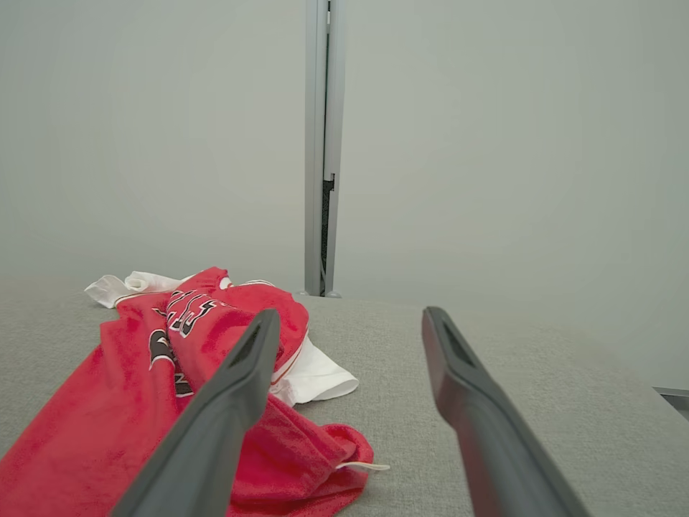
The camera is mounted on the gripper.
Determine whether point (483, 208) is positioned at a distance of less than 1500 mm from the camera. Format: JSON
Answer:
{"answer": true}
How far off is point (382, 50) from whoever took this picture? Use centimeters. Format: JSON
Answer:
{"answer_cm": 66.1}
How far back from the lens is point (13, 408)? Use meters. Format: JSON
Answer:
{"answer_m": 0.254}
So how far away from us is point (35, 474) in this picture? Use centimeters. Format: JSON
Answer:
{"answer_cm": 19.7}
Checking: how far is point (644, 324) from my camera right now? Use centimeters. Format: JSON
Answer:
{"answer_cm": 77.4}
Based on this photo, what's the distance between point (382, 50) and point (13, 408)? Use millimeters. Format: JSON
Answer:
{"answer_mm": 712}
